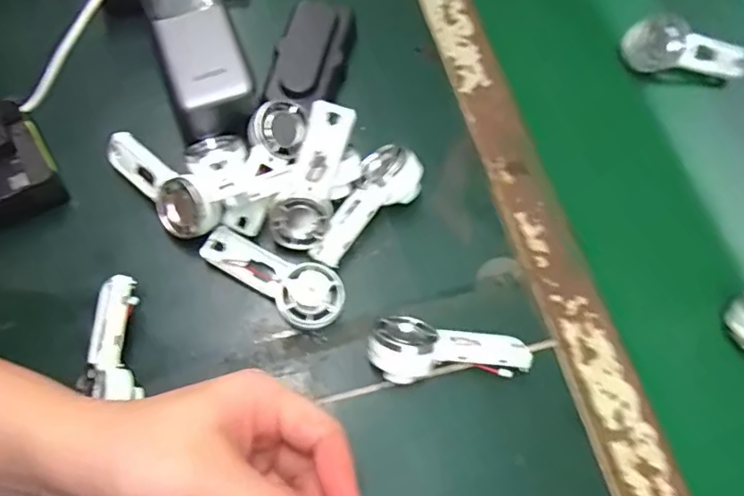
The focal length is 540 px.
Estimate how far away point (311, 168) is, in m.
0.321
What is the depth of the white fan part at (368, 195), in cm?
35.0
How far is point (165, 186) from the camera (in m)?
0.342
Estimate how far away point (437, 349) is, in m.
0.305
